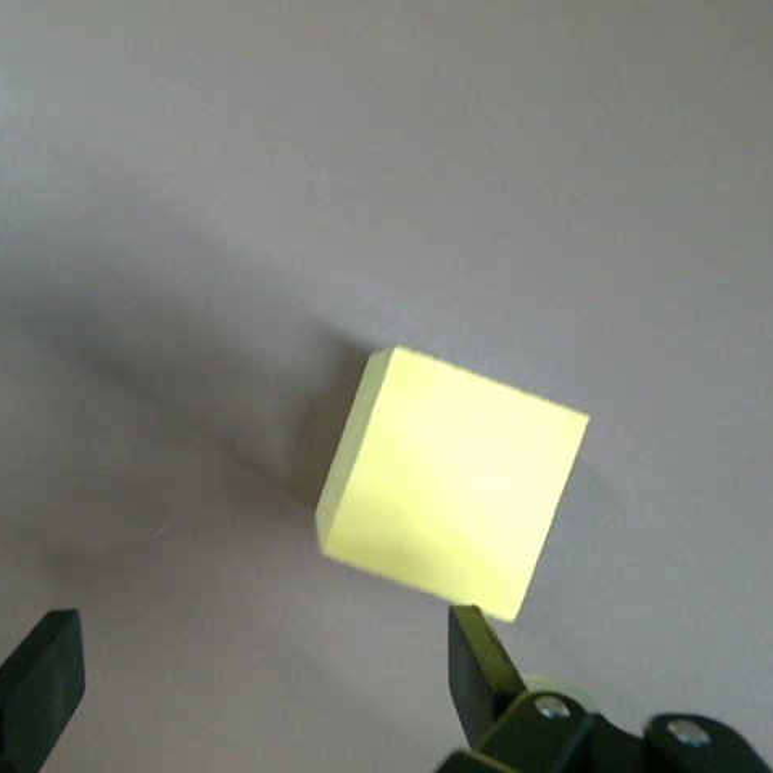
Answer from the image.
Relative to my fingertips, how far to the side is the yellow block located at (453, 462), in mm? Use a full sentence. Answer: To line the gripper up with the yellow block located at (453, 462), it needs to move 52 mm right.
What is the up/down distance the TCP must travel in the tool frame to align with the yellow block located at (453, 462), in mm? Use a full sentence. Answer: The TCP, moving up or down in the tool frame to center on the yellow block located at (453, 462), needs to go 37 mm up.
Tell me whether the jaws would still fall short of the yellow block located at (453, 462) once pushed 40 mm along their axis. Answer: no
